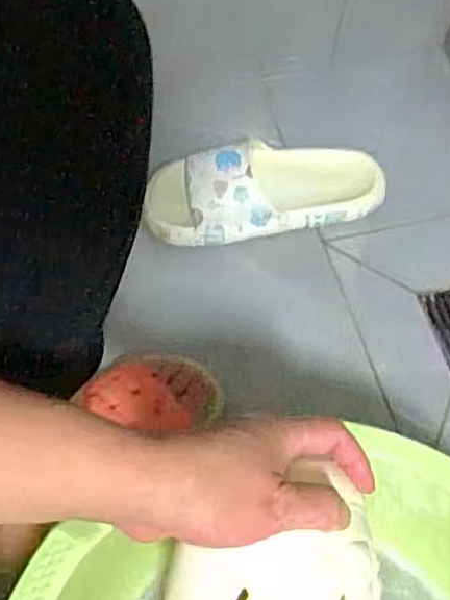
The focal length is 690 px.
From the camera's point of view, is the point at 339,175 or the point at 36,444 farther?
the point at 339,175

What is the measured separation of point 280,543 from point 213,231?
411 millimetres

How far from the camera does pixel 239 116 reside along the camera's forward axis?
885 millimetres

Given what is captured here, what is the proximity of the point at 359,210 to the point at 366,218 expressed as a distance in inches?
0.58

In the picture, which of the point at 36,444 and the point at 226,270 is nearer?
the point at 36,444

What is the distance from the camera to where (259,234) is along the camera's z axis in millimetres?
736

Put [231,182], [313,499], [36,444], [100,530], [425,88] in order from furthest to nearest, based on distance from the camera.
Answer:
[425,88], [231,182], [100,530], [313,499], [36,444]

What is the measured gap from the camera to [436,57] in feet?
2.673

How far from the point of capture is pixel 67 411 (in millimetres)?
306

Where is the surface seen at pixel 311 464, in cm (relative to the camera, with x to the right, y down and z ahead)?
(4.7, 8.8, 38.7)

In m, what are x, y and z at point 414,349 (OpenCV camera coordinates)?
(0.191, 0.049, 0.714)

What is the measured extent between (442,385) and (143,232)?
0.336m

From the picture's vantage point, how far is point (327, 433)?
384mm

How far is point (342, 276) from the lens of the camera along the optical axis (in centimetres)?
74.5

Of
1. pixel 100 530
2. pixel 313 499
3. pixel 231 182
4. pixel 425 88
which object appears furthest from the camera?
pixel 425 88

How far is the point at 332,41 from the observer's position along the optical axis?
840mm

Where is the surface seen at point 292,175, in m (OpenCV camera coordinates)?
(0.074, -0.138, 0.761)

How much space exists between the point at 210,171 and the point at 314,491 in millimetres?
435

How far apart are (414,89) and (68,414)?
0.675 m

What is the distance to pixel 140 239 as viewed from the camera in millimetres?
716

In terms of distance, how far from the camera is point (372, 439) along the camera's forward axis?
0.481m

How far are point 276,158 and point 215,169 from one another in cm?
8.4
